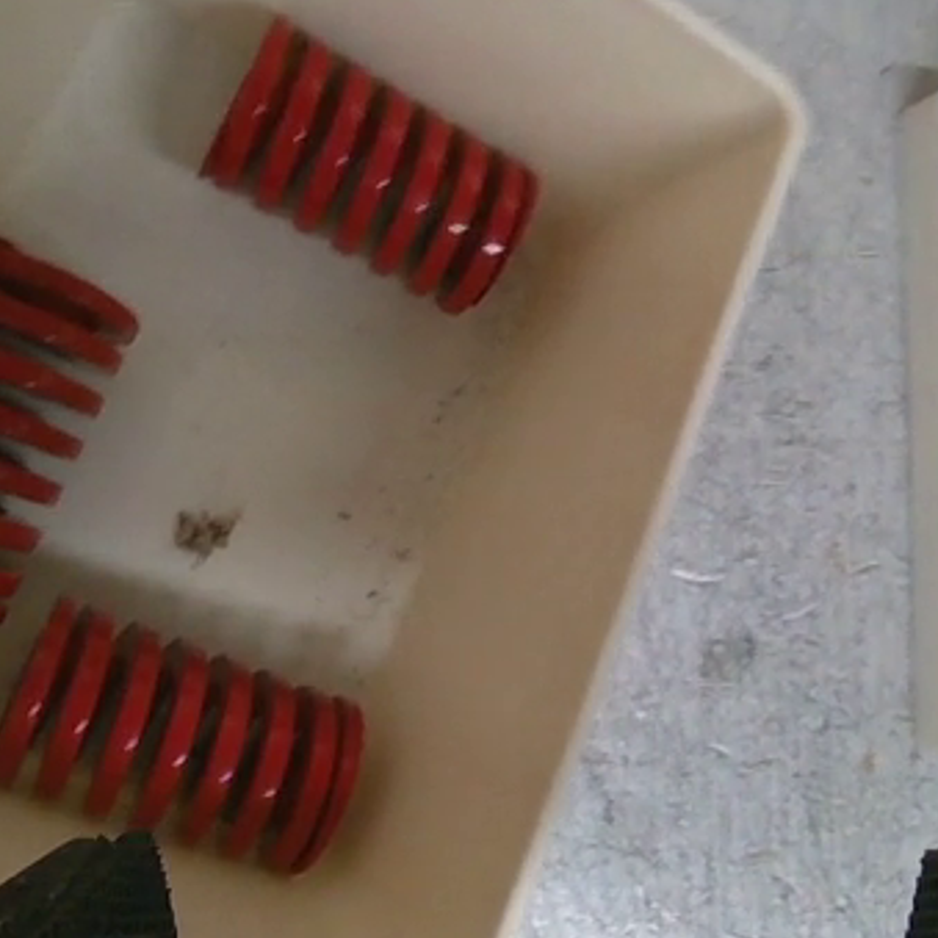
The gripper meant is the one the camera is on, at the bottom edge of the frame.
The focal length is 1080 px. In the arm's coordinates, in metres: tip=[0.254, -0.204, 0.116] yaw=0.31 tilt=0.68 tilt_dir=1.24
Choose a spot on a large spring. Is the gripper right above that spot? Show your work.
Large spring: at (233, 753)
Spot straight below the gripper: (331, 778)
Error right in the picture ≈ -0.015 m
Error up in the picture ≈ 0.004 m
Picture right, in the arm's axes = (cos(yaw), sin(yaw)) = (cos(0.31), sin(0.31)) = (0.952, 0.305)
Picture up, in the arm's axes = (-sin(yaw), cos(yaw)) = (-0.305, 0.952)
Move = error right × picture right + error up × picture up = -0.015 × (0.952, 0.305) + 0.004 × (-0.305, 0.952) = (-0.015, -0.001) m
Goal = tip + move = (0.254, -0.204) + (-0.015, -0.001) = (0.239, -0.205) m
Distance to move = √((-0.015)² + (-0.001)²) = 0.015 m
Lined up (within 0.02 m)? 0.015 < 0.02, so yes
